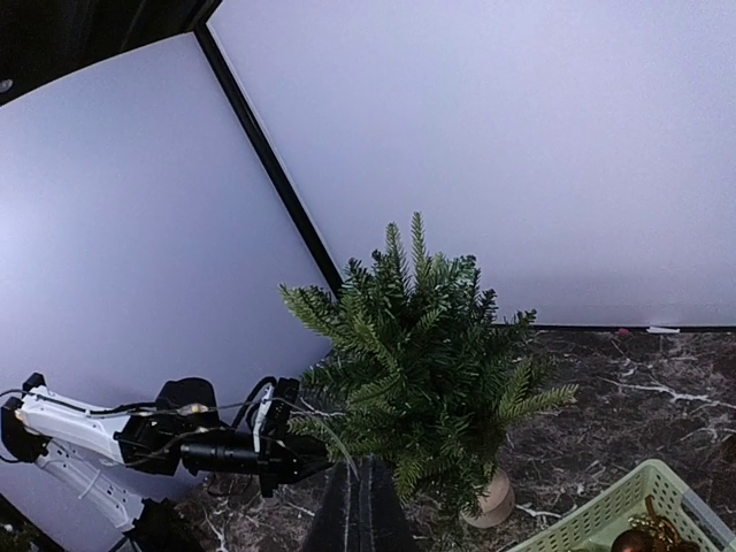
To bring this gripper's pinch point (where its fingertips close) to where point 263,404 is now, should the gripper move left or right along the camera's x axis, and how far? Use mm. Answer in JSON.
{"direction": "left", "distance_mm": 106}

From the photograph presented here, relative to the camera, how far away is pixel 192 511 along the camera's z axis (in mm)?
683

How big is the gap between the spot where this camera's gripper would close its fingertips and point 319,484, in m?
0.634

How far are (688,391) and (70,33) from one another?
370.7 cm

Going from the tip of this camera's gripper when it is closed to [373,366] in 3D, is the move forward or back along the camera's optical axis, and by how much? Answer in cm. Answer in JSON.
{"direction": "forward", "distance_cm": 24.8}

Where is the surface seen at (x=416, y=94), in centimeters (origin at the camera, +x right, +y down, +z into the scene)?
(10.7, -32.5, 65.1)

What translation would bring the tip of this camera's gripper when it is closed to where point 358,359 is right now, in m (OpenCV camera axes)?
(0.000, 0.022, 0.251)

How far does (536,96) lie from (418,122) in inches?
9.11

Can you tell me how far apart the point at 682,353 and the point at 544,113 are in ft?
1.486

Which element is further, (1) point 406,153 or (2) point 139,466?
(1) point 406,153

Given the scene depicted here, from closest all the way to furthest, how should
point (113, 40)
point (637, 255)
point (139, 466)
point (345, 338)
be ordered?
point (345, 338) < point (139, 466) < point (637, 255) < point (113, 40)

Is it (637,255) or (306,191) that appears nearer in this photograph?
(637,255)

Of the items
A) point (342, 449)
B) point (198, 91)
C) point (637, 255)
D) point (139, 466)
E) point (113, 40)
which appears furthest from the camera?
point (113, 40)

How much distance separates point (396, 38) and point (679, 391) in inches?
29.16

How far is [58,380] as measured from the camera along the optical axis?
2.029 ft

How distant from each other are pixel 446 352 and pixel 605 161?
43.1cm

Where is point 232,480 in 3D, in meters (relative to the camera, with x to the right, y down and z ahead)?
(-0.265, 0.433, 0.733)

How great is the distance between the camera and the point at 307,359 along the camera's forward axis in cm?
106.0

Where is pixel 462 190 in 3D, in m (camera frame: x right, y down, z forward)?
(0.198, -0.161, 0.710)

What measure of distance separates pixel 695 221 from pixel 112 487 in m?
1.025

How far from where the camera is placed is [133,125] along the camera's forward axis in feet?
2.466

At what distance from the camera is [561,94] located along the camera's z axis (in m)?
0.495

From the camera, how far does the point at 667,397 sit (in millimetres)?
444

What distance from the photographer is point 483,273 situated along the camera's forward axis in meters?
0.788

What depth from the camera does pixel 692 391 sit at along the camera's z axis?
0.421 meters

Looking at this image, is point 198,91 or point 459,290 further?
point 198,91

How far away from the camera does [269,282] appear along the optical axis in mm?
994
